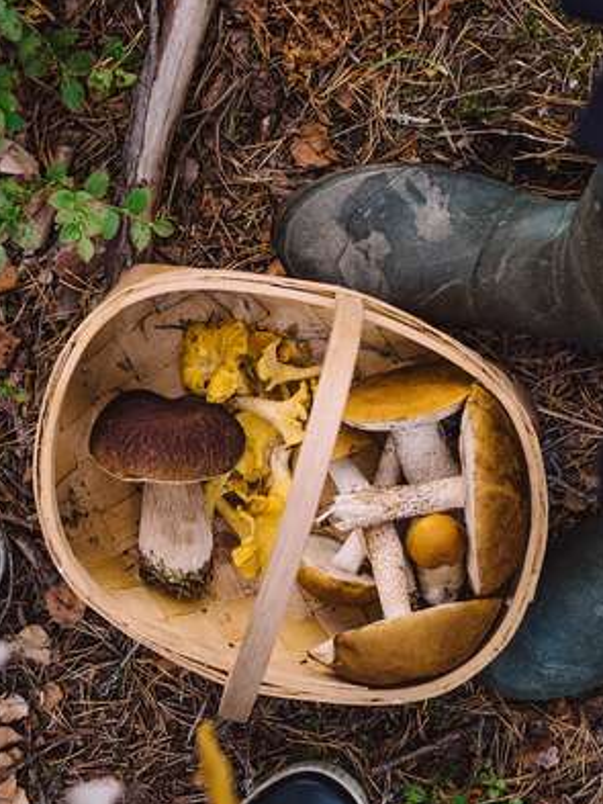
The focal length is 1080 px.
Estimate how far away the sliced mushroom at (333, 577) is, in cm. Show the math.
Edge pixels: (297, 581), (374, 582)
True span ≈ 13.9 cm
Span in pixels = √((374 - 297)² + (582 - 581)²) = 77 px
Distance = focal length × true span / span in pixels = 1080 × 13.9 / 77 = 195.0 cm
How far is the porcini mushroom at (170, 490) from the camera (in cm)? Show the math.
Edge pixels: (184, 394), (184, 597)
True span ≈ 34.7 cm
Span in pixels = 597 - 394 = 203 px
Distance = focal length × true span / span in pixels = 1080 × 34.7 / 203 = 184.6 cm
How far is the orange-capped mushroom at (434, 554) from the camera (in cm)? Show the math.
Edge pixels: (434, 513), (434, 605)
True span ≈ 15.9 cm
Span in pixels = 605 - 513 = 92 px
Distance = focal length × true span / span in pixels = 1080 × 15.9 / 92 = 186.7 cm
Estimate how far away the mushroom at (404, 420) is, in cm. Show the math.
Edge pixels: (350, 392), (471, 392)
True span ≈ 21.2 cm
Span in pixels = 471 - 350 = 121 px
Distance = focal length × true span / span in pixels = 1080 × 21.2 / 121 = 189.2 cm
